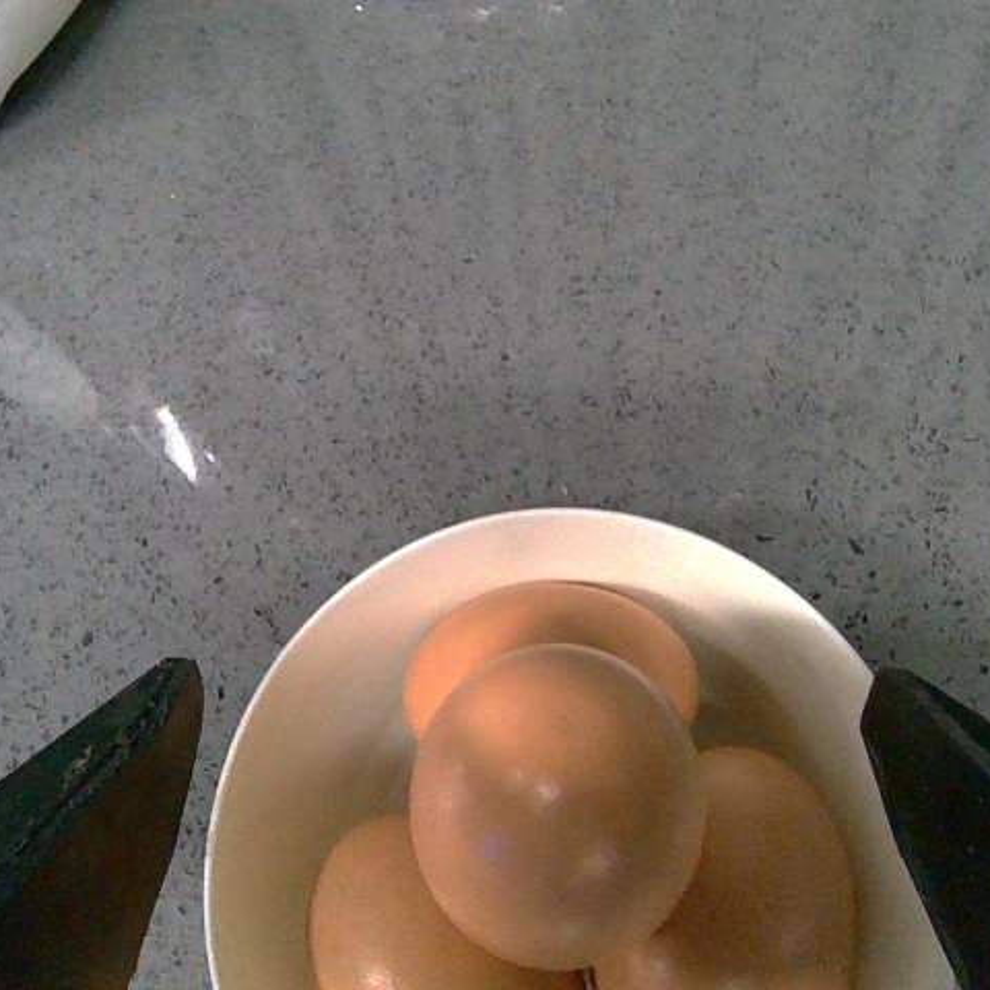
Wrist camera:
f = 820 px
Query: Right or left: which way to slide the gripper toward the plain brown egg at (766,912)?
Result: Right.
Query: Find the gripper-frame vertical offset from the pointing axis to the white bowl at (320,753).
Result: 54 millimetres down.
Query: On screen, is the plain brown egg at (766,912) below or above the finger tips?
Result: Below.
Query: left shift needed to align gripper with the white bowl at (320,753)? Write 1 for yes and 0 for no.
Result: 1
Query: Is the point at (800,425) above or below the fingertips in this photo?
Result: Above.
